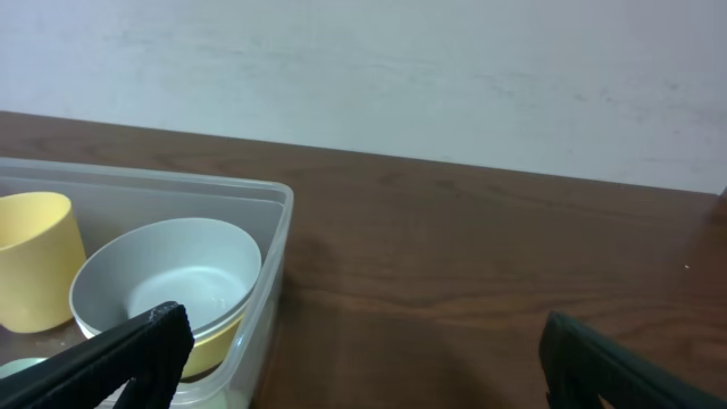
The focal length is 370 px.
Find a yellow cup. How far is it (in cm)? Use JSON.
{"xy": [41, 245], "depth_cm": 23.7}
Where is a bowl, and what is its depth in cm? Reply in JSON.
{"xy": [183, 260], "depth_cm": 30.5}
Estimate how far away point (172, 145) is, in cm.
56.9
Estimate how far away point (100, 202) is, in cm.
29.6
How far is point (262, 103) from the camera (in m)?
0.569
